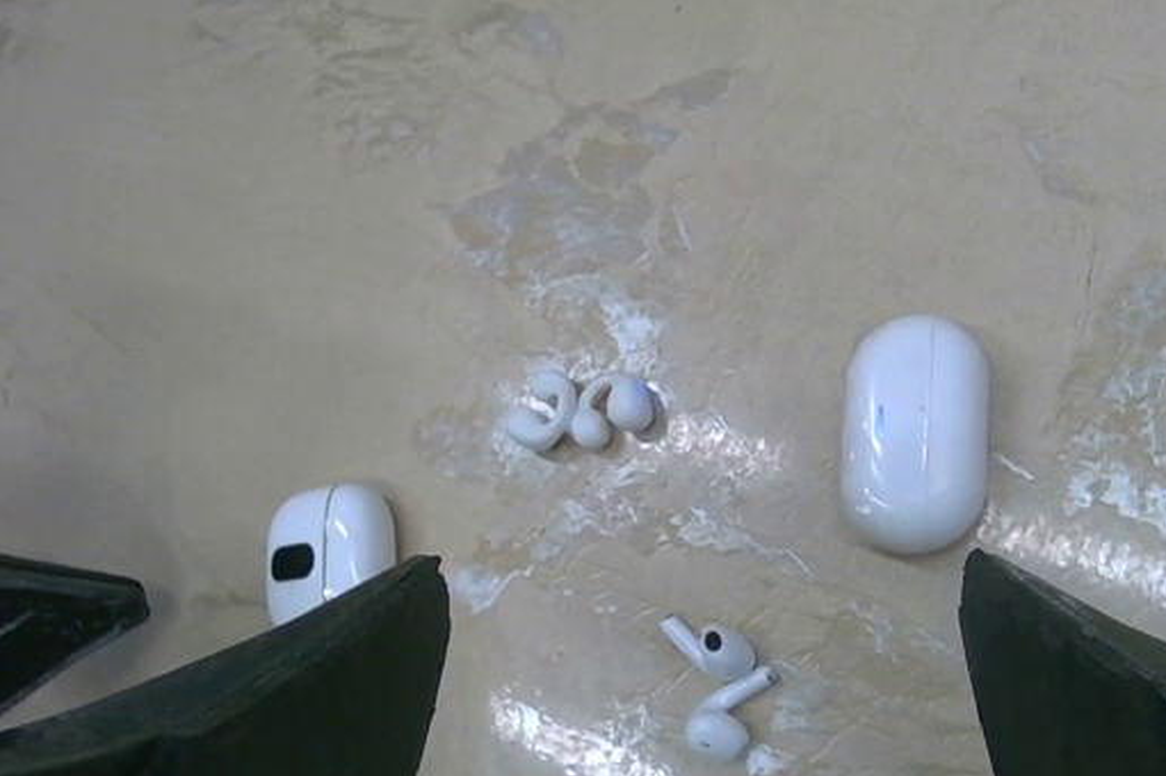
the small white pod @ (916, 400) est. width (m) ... 0.039
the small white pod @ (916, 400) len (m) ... 0.066
